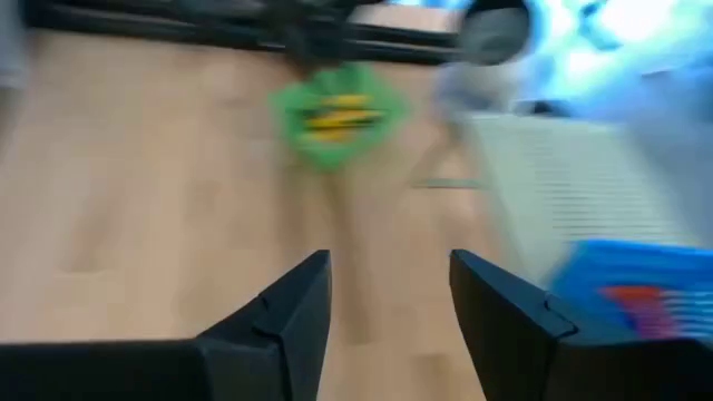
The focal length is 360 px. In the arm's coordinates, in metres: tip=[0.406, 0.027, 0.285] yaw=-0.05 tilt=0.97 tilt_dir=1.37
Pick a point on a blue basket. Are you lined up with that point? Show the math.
Blue basket: at (642, 284)
Spot straight below the gripper: (309, 385)
Offset right in the image ~ 0.284 m
Offset up in the image ~ 0.072 m
Image right, in the arm's axes = (cos(yaw), sin(yaw)) = (cos(-0.05), sin(-0.05)) = (0.999, -0.050)
Image up, in the arm's axes = (-sin(yaw), cos(yaw)) = (0.050, 0.999)
Move = offset right * image right + offset up * image up = 0.284 * (0.999, -0.050) + 0.072 * (0.050, 0.999) = (0.287, 0.058) m
Target = tip + move = (0.406, 0.027) + (0.287, 0.058) = (0.693, 0.085) m
Length of the move = sqrt(0.287**2 + 0.058**2) = 0.293 m
Lined up (within 0.02 m)? 0.293 >= 0.02, so no
